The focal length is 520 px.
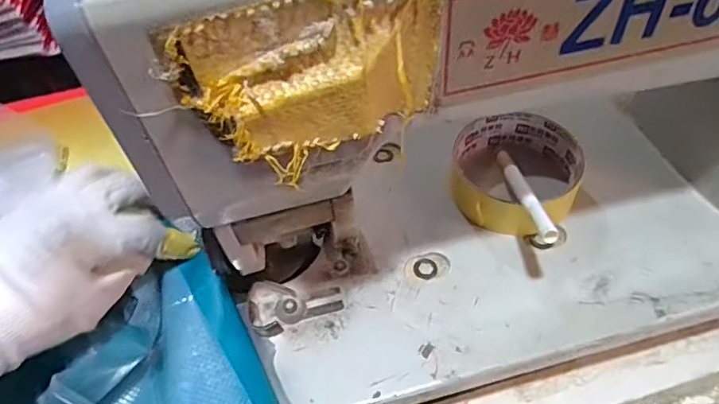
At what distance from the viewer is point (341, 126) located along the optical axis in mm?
184

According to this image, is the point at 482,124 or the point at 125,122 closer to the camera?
the point at 125,122

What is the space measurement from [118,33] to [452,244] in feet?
0.739

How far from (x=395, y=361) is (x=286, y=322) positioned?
2.59 inches

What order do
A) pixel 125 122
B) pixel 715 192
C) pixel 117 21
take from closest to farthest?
pixel 117 21, pixel 125 122, pixel 715 192

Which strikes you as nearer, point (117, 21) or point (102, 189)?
point (117, 21)

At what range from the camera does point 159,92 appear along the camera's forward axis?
172 millimetres

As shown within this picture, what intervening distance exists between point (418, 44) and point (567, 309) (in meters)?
0.185

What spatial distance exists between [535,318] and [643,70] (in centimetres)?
14.1

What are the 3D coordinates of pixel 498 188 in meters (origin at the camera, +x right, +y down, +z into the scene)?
(0.093, -0.009, 0.347)

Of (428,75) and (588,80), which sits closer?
(428,75)

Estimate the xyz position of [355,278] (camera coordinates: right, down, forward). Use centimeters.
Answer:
(-0.3, 4.6, 31.2)

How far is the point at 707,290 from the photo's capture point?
29.0 cm

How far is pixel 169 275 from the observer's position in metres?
0.323

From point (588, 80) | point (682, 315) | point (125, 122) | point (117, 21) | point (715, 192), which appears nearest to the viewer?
point (117, 21)

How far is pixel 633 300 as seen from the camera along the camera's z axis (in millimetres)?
290

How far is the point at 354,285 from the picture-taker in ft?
1.016

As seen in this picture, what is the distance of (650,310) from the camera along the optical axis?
0.285 m

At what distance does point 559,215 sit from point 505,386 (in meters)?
0.111

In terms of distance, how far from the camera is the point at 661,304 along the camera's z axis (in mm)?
286

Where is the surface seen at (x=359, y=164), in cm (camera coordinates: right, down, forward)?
(0.0, -1.6, 22.2)

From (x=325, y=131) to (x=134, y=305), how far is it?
192 millimetres

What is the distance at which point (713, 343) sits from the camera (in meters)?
0.326
